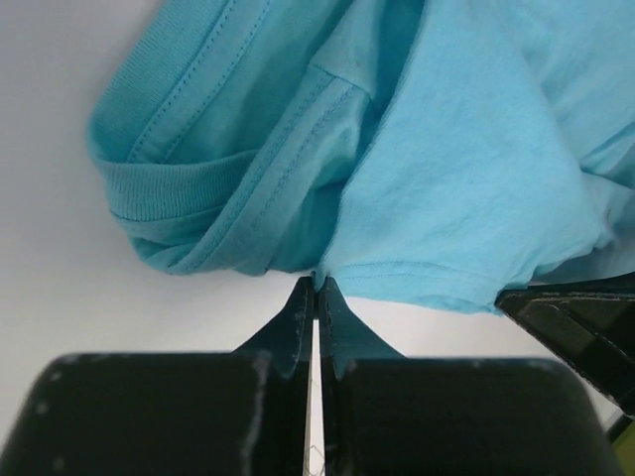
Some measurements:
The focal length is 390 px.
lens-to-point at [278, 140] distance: 5 inches
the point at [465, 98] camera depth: 5 inches
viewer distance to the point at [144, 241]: 5 inches
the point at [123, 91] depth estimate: 4 inches
